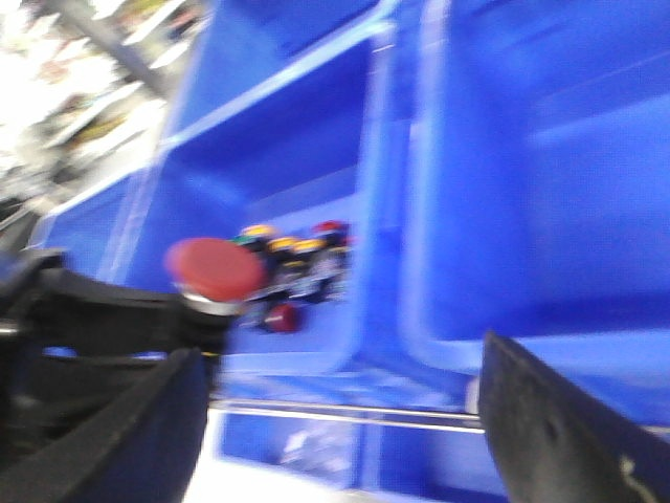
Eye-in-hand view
**Question:** How far forward is the glossy red domed button near (217, 269), measured from the fingertips along where the gripper points?
(1) 10 centimetres
(2) 5 centimetres
(3) 3 centimetres
(4) 17 centimetres
**Answer:** 1

**Question:** For the glossy red domed button near (217, 269), what's the left/right correction for the gripper?
(1) 5 centimetres left
(2) 5 centimetres right
**Answer:** 1

